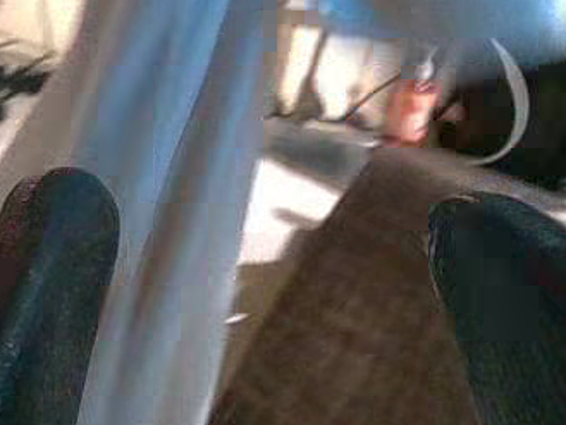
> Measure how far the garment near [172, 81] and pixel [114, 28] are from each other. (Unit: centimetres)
approx 1.5 cm
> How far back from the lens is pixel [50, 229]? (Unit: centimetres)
7.7 cm, roughly.
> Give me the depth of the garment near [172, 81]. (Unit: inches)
It's roughly 5.1 in from the lens.
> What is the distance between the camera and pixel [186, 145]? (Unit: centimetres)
13.8 cm or so.
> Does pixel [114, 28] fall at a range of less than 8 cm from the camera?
Nope
